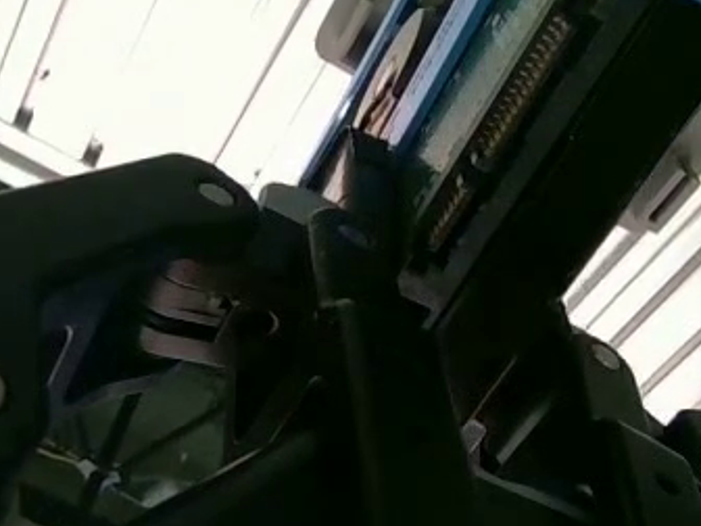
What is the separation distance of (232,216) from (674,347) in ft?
1.48

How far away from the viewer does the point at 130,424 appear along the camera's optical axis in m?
1.43

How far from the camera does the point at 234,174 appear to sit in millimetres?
463

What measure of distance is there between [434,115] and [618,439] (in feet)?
0.24

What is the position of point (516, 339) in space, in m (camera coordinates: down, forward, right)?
(0.011, 0.118, 0.024)

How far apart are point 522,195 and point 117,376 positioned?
5.7 cm

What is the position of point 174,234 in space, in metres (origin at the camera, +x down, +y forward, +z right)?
(-0.003, 0.101, -0.021)

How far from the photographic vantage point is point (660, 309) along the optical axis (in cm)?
48.6

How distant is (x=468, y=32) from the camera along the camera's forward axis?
147 mm

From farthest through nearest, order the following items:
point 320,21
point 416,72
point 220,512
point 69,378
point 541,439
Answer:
point 320,21 → point 416,72 → point 541,439 → point 69,378 → point 220,512

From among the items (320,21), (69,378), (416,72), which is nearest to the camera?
(69,378)

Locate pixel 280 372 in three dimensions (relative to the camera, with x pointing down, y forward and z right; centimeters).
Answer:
(1.5, 11.0, -0.9)

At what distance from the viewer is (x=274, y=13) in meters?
0.41

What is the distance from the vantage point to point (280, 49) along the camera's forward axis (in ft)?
1.39

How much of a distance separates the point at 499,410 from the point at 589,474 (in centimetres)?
2.9

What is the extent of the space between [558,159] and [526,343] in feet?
0.09

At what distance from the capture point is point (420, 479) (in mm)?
76

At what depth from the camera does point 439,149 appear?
0.14 meters

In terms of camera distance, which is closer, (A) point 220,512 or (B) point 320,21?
(A) point 220,512

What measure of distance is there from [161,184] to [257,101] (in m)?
0.34

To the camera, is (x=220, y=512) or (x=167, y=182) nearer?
(x=220, y=512)

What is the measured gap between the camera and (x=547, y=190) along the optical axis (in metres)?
0.11

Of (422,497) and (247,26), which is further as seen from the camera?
(247,26)
